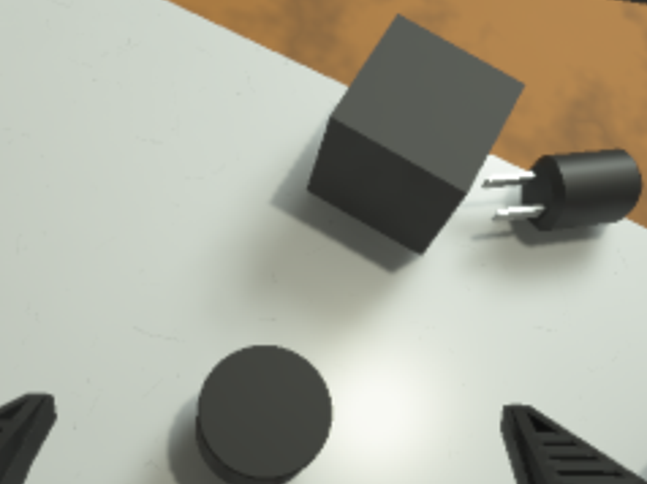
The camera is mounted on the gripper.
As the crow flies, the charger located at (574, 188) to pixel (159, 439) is 155 millimetres.
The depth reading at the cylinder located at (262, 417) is 205 millimetres.
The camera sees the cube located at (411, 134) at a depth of 227 millimetres.
